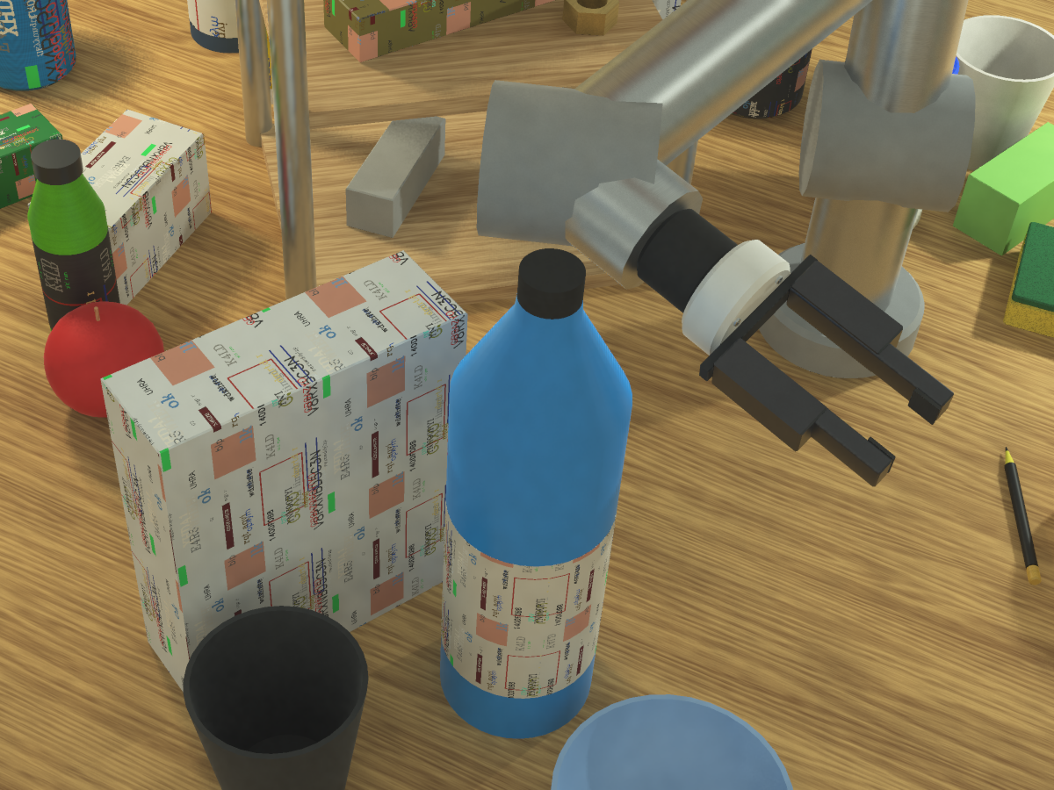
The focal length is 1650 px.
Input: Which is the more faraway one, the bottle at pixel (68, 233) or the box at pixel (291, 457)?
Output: The farther one is the bottle.
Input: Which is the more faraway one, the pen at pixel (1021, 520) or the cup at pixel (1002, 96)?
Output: The farther one is the cup.
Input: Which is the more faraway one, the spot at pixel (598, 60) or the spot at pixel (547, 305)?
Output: The farther one is the spot at pixel (598, 60).
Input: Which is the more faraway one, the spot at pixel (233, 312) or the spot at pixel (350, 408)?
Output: The farther one is the spot at pixel (233, 312).
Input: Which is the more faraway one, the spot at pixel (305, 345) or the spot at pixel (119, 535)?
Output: The farther one is the spot at pixel (119, 535).
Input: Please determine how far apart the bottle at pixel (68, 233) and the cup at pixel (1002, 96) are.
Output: roughly 69.8cm
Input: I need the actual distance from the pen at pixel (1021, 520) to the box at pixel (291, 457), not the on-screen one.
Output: Around 48.9cm, point to point.
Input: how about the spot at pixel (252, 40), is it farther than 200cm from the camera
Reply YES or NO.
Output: NO
